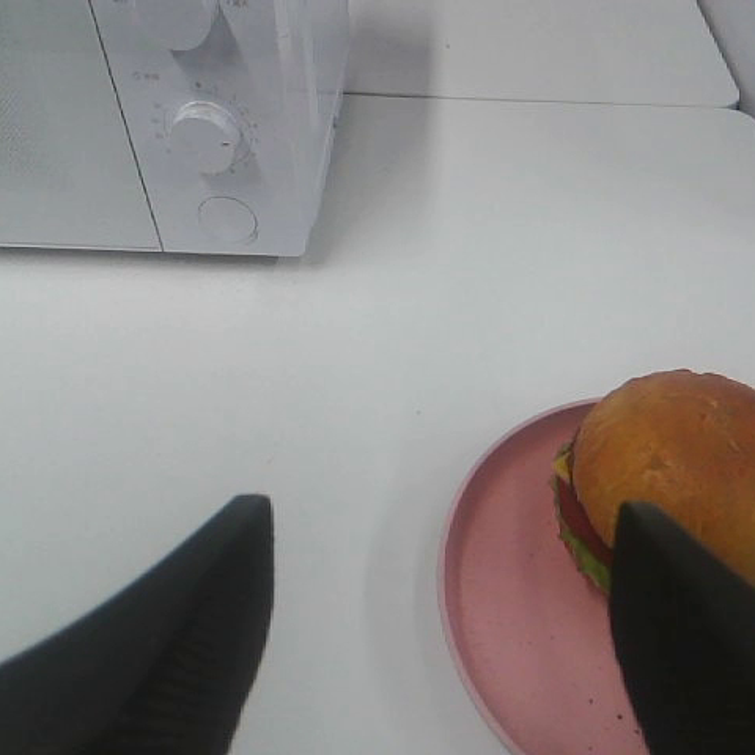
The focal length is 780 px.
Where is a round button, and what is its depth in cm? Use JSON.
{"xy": [227, 219], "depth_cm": 48.8}
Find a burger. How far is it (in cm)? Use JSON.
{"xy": [686, 441], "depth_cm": 29.6}
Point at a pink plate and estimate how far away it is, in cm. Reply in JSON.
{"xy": [524, 622], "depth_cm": 33.9}
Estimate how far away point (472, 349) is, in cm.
46.7
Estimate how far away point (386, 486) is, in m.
0.398
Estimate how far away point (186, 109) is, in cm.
42.9
